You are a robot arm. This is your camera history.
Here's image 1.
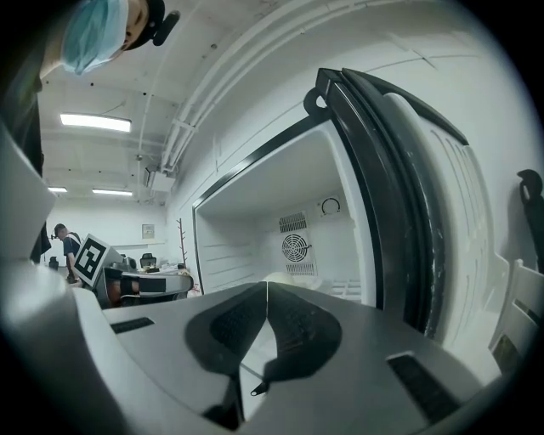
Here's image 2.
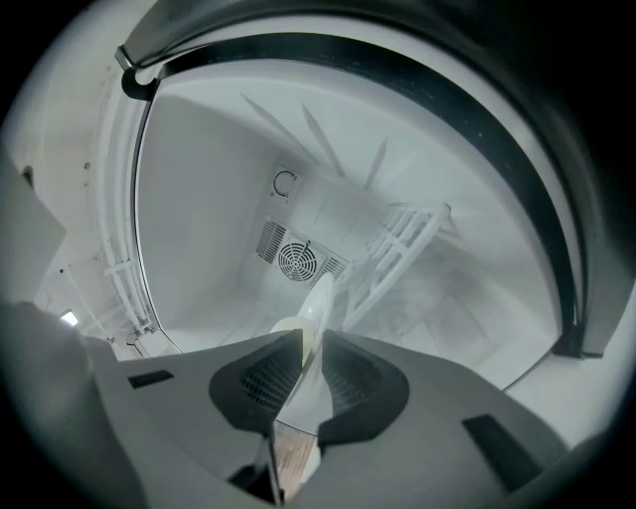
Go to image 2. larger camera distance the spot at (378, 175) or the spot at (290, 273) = spot at (290, 273)
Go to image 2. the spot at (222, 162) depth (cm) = 15.8
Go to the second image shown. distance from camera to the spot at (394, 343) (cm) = 25.0
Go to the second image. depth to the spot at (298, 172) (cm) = 23.8
